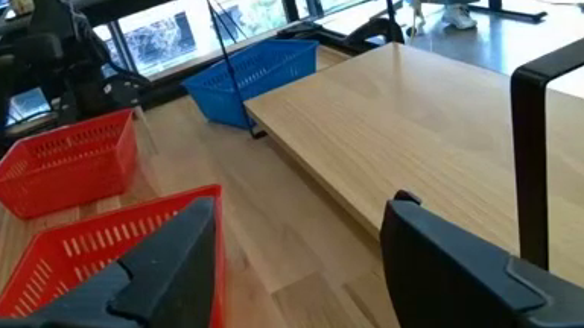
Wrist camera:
- In three-dimensional space, how far apart are the surface at (x=396, y=82) and the shelf board at (x=460, y=163)?
- 6.3 inches
- Camera distance of the shelf board at (x=460, y=163)?
- 13.7 inches
- Is the surface at (x=498, y=87) farther from the camera than the surface at (x=502, y=199)? Answer yes or no.
- yes
- Checking: how far is the surface at (x=470, y=313) from my camera right now?
- 2.9 inches
- Work out how far the surface at (x=216, y=84) is from the surface at (x=536, y=72).
- 22.3 inches
